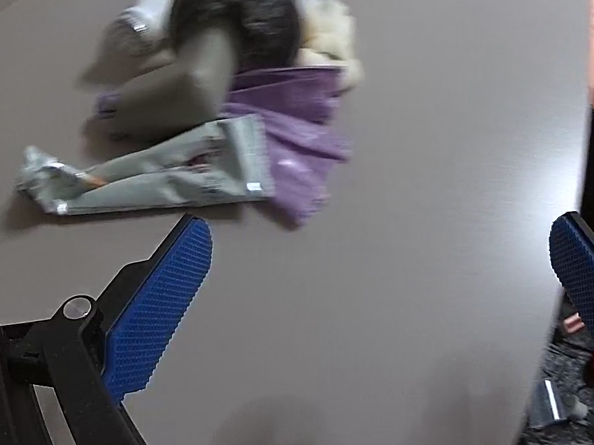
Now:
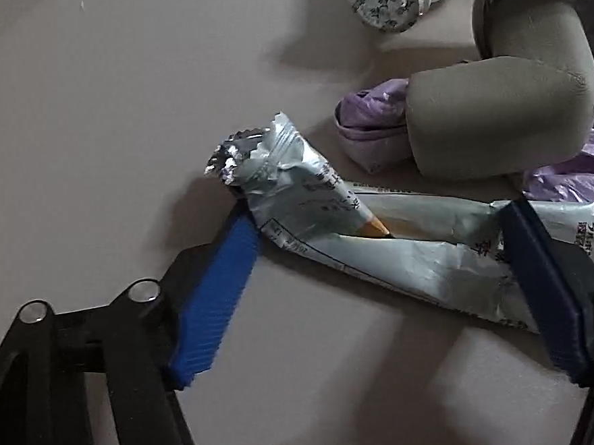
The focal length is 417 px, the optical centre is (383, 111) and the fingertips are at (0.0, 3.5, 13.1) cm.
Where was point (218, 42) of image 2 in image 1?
[57, 70]
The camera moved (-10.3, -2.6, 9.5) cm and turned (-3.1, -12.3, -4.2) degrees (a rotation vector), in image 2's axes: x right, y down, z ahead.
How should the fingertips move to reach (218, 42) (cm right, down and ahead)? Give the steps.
Match in image 1: (57, 70)
Lens distortion: too large to triangulate
Depth by eye ≈ 17.5 cm
Right of the camera ≈ -7.4 cm
Down from the camera ≈ -3.1 cm
Offset = (right, down, depth) - fingertips = (-7.4, -3.1, 17.5) - (0.0, 3.5, 13.1) = (-7.4, -6.6, 4.4) cm
If I closed now, would that point be between the fingertips? no
